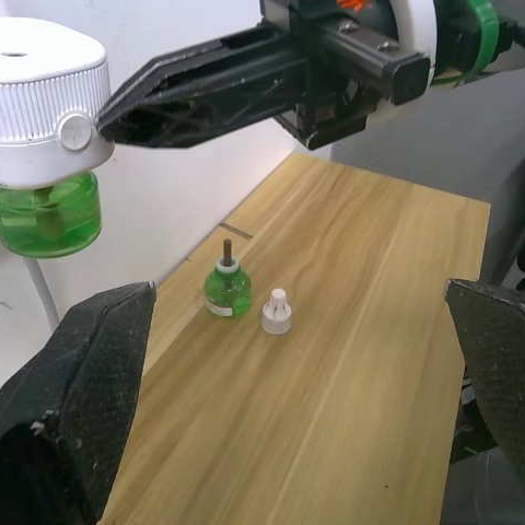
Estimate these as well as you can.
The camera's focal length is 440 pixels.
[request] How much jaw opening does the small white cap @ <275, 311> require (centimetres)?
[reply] Best guess: 2.7 cm.
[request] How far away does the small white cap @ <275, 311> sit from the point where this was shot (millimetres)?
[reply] Depth: 392 mm.
